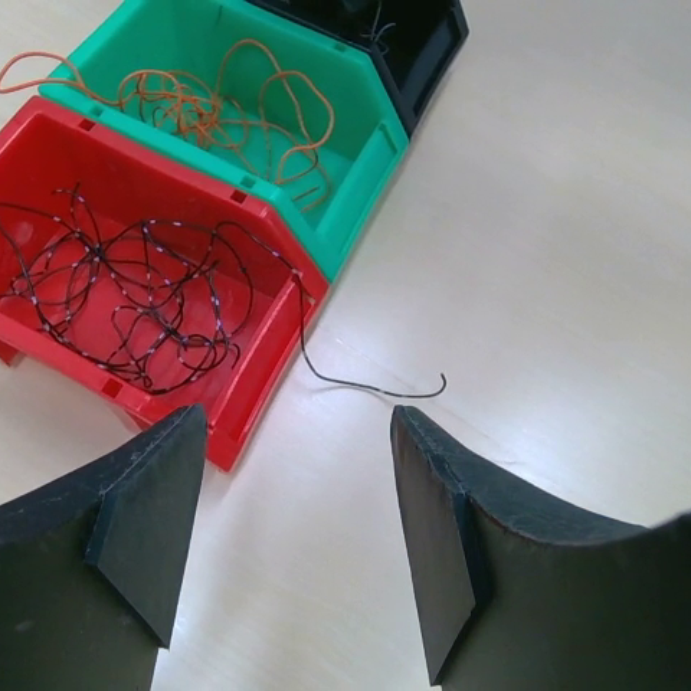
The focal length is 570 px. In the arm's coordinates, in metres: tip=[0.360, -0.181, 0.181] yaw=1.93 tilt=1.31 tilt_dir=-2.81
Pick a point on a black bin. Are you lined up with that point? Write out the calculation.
Black bin: pixel (412, 39)
Where the gripper would land, going straight down: (283, 510)
Error right in the picture ≈ 0.087 m
Error up in the picture ≈ 0.332 m
Picture right, in the arm's axes = (cos(yaw), sin(yaw)) = (cos(1.93), sin(1.93)) = (-0.352, 0.936)
Picture up, in the arm's axes = (-sin(yaw), cos(yaw)) = (-0.936, -0.352)
Move = error right × picture right + error up × picture up = 0.087 × (-0.352, 0.936) + 0.332 × (-0.936, -0.352) = (-0.341, -0.035) m
New position = tip + move = (0.360, -0.181) + (-0.341, -0.035) = (0.019, -0.216) m
Distance to move = √((-0.341)² + (-0.035)²) = 0.343 m
Lined up (within 0.02 m)? 0.343 ≥ 0.02, so no
